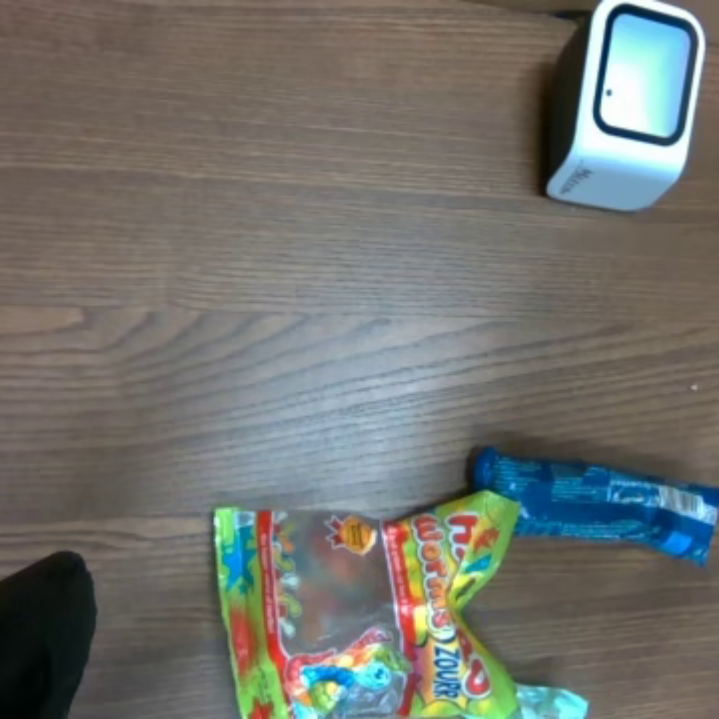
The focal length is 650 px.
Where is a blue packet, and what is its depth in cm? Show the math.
Location: (586, 500)
Edge pixels: (588, 537), (600, 467)
Apparent size = sqrt((600 - 588)^2 + (537 - 467)^2) = 71 px
Actual size ≈ 4.7 cm
Depth = focal length * actual size / apparent size = 650 * 4.7 / 71 = 43.0 cm
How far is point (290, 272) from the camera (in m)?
0.426
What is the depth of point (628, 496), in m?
0.428
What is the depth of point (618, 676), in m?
0.440
